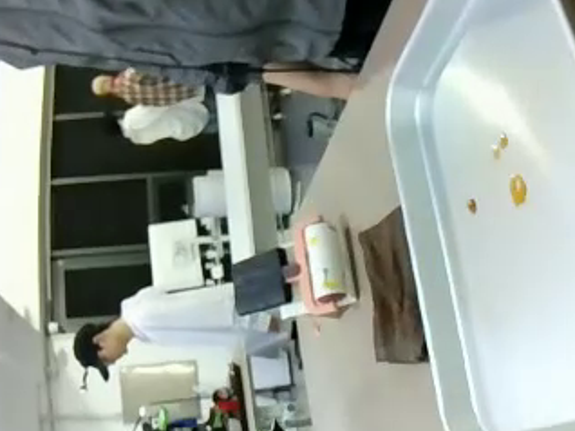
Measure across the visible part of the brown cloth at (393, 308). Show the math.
Actual span ≈ 15.7 cm
Edges: (379, 223), (403, 362)
Span in pixels = √((403 - 379)² + (362 - 223)²) = 141 px
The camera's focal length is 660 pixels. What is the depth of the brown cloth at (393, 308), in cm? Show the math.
Depth = focal length × actual span / span in pixels = 660 × 15.7 / 141 = 73.5 cm
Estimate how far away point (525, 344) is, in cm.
46.1
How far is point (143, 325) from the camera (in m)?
2.660
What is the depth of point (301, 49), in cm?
80.4
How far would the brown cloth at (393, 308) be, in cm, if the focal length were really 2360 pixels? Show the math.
Depth = focal length × actual span / span in pixels = 2360 × 15.7 / 141 = 262.8 cm
